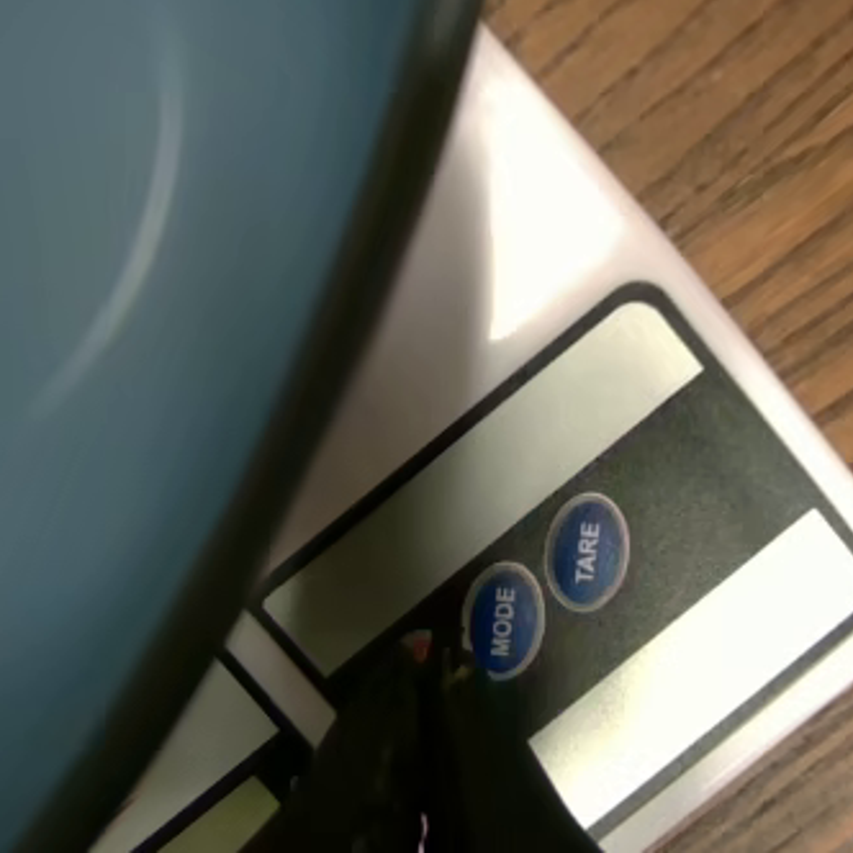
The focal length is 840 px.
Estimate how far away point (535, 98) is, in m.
0.110
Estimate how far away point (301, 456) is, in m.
0.110
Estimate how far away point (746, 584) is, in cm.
11.0
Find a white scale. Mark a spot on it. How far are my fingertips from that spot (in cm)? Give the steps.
Where the fingertips would meet: at (430, 688), depth ≈ 9.5 cm
White scale: at (569, 386), depth ≈ 10.8 cm
Ahead = object depth − fingertip depth = 10.8 − 9.5 = 1.3 cm
Right of the fingertips ≈ 1.8 cm
Down from the fingertips ≈ -3.5 cm
Total distance = √(ahead² + right² + down²) = √(1.3² + 1.8² + (-3.5)²) = 4.1 cm
